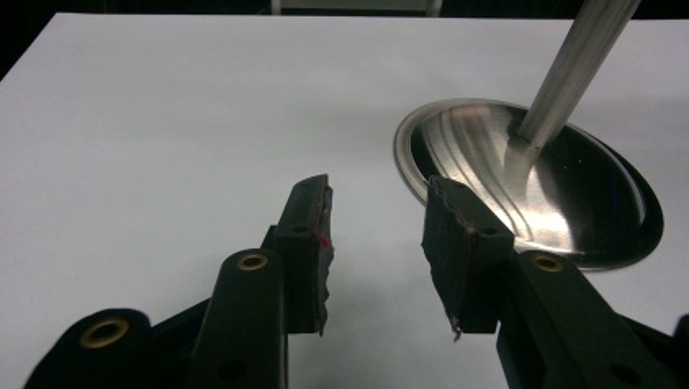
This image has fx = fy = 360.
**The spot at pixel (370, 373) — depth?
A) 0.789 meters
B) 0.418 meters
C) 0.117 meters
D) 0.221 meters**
C

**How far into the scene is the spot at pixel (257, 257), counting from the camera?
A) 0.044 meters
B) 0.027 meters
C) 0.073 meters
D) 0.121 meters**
C

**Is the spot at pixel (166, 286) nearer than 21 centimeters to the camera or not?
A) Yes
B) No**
A

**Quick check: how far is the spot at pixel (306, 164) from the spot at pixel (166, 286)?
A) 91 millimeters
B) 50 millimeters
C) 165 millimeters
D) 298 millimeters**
A

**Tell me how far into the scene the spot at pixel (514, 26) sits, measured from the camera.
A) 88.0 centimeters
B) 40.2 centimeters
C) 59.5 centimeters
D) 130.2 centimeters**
B

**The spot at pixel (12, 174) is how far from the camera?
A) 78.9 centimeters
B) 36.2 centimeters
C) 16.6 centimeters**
C

